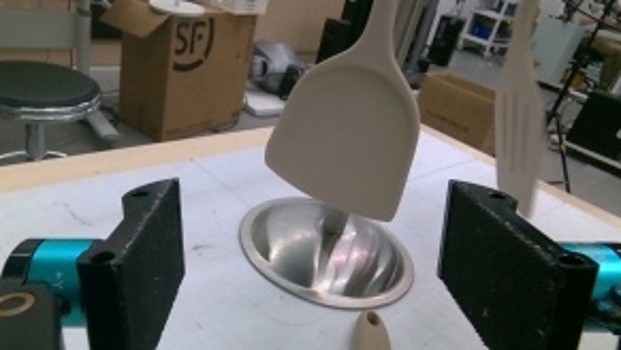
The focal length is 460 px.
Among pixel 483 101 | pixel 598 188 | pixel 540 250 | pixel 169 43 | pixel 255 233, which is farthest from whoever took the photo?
pixel 598 188

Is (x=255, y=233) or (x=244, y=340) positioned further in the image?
(x=255, y=233)

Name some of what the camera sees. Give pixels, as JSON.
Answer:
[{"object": "solid turner", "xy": [344, 135]}]

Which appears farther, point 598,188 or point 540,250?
point 598,188

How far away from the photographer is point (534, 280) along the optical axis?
0.073 metres

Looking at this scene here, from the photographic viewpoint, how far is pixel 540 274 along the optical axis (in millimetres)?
72

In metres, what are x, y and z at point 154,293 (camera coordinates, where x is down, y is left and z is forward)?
(0.021, 0.028, 0.080)

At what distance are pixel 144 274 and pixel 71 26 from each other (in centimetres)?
203.2

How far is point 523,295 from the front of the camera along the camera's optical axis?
7.7 centimetres

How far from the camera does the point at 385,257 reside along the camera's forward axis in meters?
0.396

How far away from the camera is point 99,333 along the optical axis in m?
0.067

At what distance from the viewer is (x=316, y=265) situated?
1.178 feet

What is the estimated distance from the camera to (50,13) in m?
1.713

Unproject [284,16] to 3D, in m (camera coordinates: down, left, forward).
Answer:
(-1.081, 0.183, 3.189)

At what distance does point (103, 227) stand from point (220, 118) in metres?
1.804

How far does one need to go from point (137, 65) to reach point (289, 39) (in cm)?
168.0

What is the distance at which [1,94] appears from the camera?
0.980 m

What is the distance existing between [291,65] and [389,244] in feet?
7.746
